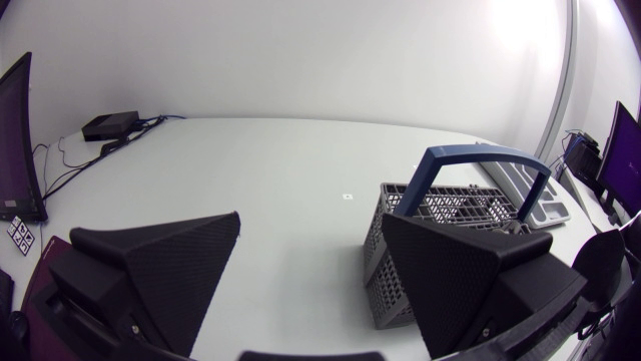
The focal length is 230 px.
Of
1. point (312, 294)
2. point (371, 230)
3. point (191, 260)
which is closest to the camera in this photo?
point (191, 260)

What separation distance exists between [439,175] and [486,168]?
0.218 m

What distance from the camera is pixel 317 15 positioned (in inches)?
22.11

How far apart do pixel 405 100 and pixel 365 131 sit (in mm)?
207

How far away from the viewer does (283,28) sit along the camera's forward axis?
57.8cm

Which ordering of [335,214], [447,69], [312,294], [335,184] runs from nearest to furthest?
[312,294] < [335,214] < [335,184] < [447,69]

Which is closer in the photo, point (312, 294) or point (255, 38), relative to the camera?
point (312, 294)

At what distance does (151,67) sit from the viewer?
1.920 feet

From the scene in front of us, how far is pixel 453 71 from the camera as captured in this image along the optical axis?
2.185 ft

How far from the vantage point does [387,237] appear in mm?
107

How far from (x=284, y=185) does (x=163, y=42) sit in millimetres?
619

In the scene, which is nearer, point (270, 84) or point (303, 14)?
point (303, 14)

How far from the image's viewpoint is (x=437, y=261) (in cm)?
6.3

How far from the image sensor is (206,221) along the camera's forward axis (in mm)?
84

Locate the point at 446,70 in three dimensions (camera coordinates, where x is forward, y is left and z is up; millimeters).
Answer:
(664, -486, 334)

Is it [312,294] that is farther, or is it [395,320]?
[312,294]

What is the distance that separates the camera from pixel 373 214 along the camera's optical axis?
389mm

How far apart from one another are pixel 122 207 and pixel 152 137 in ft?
1.016

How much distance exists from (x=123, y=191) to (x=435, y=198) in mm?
573

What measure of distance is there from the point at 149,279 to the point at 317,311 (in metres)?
0.247

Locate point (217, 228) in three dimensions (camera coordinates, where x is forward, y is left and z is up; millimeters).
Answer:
(89, 40, -28)

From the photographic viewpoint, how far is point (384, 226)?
0.365ft

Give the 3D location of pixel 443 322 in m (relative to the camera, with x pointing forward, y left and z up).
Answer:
(0.052, -0.044, -0.053)
